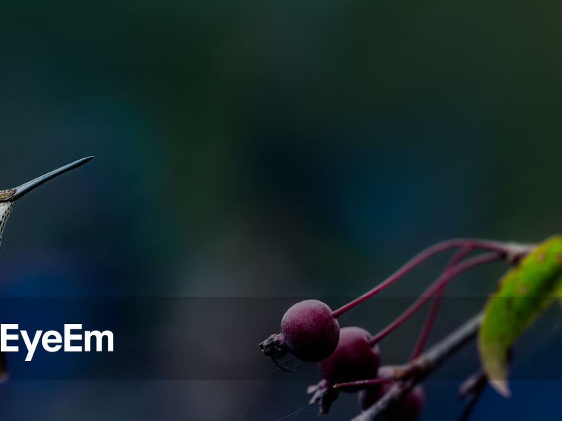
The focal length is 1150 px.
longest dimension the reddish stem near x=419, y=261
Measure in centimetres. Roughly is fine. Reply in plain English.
About 3 centimetres, I think.
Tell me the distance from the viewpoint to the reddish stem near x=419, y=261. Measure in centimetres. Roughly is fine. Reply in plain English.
It's about 22 centimetres away.
